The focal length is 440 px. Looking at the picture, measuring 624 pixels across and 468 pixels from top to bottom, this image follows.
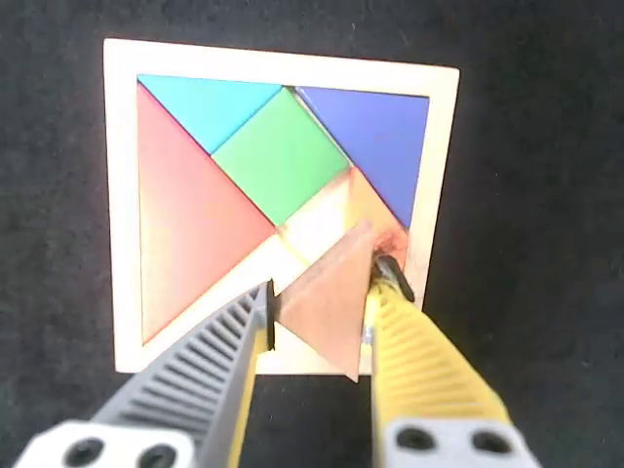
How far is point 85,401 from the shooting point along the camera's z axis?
0.585 ft

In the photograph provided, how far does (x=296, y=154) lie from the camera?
0.158m

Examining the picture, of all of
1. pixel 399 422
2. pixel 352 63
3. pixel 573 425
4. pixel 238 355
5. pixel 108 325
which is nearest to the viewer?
pixel 399 422

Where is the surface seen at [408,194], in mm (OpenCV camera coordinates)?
(39, -12, 163)

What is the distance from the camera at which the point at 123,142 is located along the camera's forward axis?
15.4 centimetres

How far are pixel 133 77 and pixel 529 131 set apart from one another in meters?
0.140

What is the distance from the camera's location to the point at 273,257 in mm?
167

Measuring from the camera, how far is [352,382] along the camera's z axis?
0.610ft

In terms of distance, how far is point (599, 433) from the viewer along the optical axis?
20.1 centimetres

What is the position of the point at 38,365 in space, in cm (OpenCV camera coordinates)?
(-10.2, 5.3, 17.3)

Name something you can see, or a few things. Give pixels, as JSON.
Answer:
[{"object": "orange triangle", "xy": [326, 317]}]

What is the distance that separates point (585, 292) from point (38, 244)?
0.213 metres

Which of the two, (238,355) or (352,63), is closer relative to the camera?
(238,355)

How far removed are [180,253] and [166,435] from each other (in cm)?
9.7

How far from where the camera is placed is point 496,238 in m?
0.172

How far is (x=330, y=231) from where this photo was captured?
6.54 inches

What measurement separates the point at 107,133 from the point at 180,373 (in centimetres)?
9.8

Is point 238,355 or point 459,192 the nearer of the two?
point 238,355
